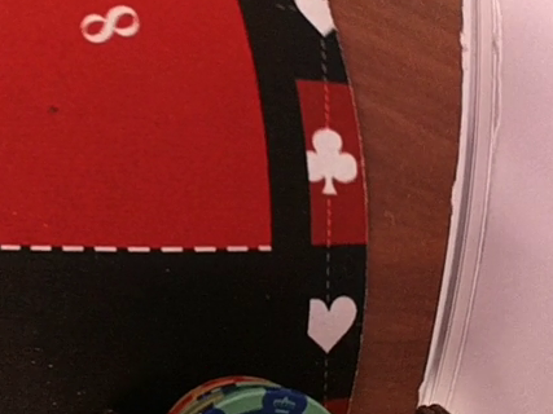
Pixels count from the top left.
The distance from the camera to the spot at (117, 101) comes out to 10 centimeters.
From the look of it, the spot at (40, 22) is 9 centimeters from the camera.
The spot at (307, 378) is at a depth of 11 centimeters.
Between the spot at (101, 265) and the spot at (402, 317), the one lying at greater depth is the spot at (402, 317).
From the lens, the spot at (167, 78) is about 10 centimeters away.
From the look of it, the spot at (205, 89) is 10 centimeters from the camera.
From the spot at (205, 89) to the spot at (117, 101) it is 2 centimeters.
